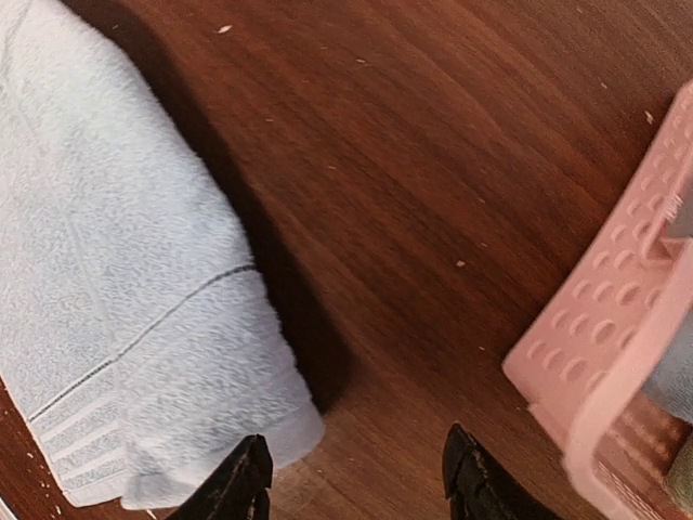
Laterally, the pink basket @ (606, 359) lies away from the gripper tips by 0.067 meters right.
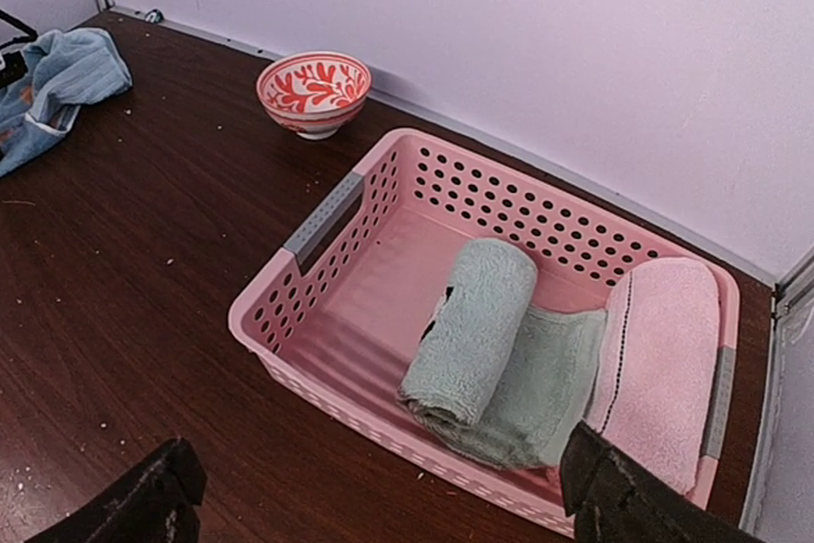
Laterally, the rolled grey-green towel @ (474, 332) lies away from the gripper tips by 0.059 meters right.
